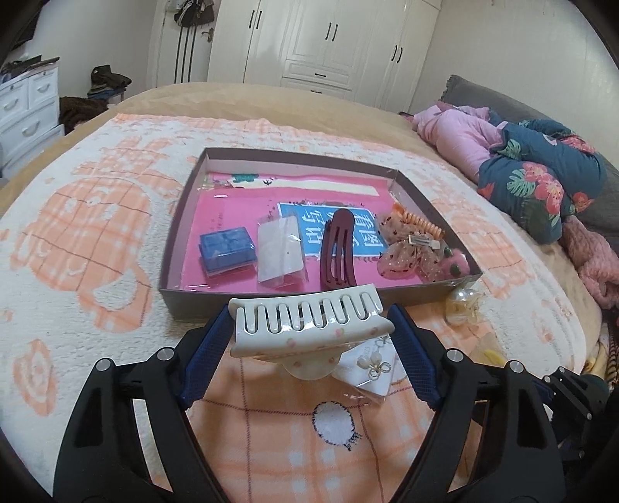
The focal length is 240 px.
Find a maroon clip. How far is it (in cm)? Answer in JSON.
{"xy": [337, 254], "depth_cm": 22.5}
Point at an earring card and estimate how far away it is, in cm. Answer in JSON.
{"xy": [369, 366], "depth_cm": 14.2}
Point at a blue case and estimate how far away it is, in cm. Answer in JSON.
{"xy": [227, 250], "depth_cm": 17.6}
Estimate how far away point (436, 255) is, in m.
0.234
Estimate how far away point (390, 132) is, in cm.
85.0
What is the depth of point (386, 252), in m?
0.237
